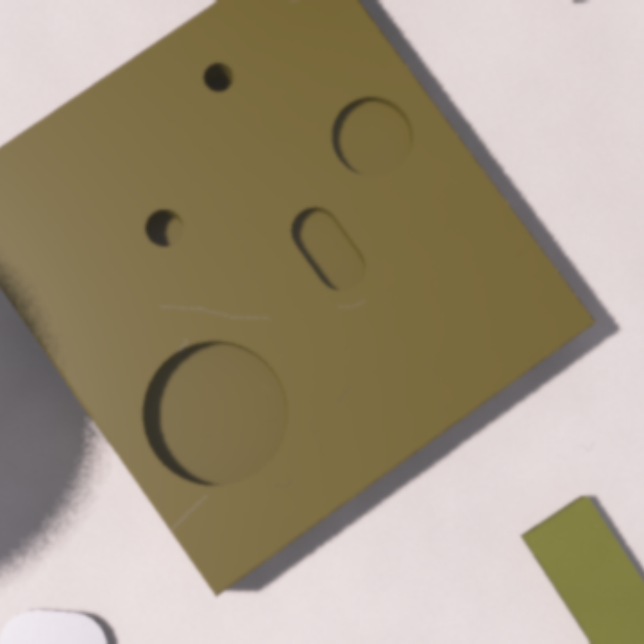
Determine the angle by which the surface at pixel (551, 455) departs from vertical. 90°.
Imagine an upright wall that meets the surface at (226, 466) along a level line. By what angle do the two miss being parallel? 90°.
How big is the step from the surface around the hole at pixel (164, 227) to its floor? 7 mm.
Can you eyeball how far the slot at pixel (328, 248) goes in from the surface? 4 mm.
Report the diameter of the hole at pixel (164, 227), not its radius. 7 mm.
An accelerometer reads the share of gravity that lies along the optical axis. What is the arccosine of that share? 8°.
